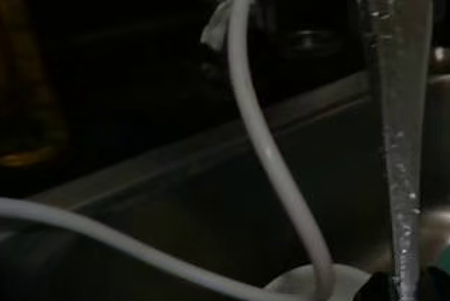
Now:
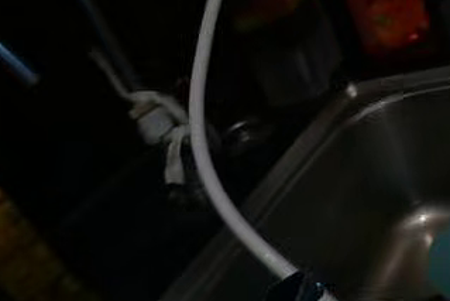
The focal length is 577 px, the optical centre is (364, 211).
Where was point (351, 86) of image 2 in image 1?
[440, 49]
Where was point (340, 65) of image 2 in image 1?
[438, 23]
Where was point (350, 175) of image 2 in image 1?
hidden
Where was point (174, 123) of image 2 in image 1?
out of view
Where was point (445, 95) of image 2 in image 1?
out of view
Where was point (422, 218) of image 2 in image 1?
out of view
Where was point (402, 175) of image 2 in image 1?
out of view
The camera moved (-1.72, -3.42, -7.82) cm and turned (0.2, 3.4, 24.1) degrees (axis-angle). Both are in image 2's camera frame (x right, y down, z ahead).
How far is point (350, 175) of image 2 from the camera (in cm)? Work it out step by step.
Match in image 1: hidden, so can't triangulate
Estimated depth ~ 63.2 cm
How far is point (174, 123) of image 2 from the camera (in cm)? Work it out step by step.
Match in image 1: out of view, so can't triangulate
Estimated depth ~ 51.2 cm
